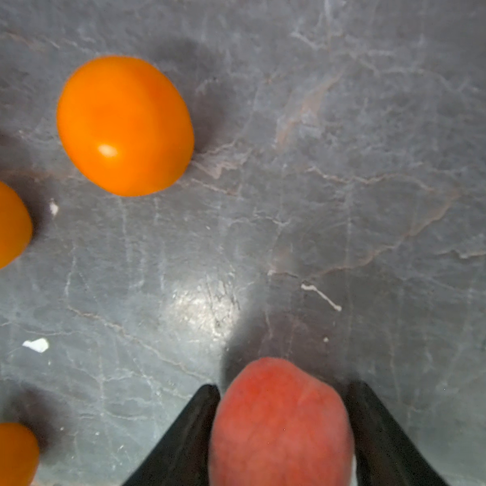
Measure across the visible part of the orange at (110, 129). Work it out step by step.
Physical size ~ 3.1 cm
Opposite edges: (63, 145), (185, 105)
Apparent size = sqrt((185 - 63)**2 + (145 - 105)**2) = 128 px
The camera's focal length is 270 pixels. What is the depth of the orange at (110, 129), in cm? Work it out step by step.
Distance from the camera = focal length * physical size / apparent size = 270 * 3.1 / 128 = 6.5 cm
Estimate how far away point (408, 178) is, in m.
0.083
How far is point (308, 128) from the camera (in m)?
0.084
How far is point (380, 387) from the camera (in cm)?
9.5
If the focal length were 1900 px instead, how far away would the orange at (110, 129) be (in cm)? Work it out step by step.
Distance from the camera = focal length * physical size / apparent size = 1900 * 3.1 / 128 = 46.0 cm
